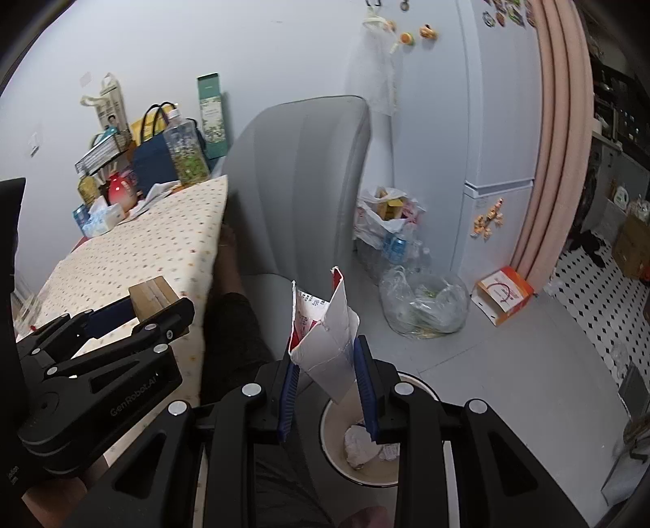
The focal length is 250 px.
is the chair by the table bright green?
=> no, it's grey
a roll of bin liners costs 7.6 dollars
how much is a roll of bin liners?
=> a roll of bin liners costs 7.6 dollars.
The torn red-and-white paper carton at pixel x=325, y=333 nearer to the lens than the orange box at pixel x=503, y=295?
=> Yes.
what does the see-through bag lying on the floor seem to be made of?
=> thin clear plastic
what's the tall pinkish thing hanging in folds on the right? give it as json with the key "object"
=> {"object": "curtain"}
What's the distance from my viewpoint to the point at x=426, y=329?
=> Around 926 mm.
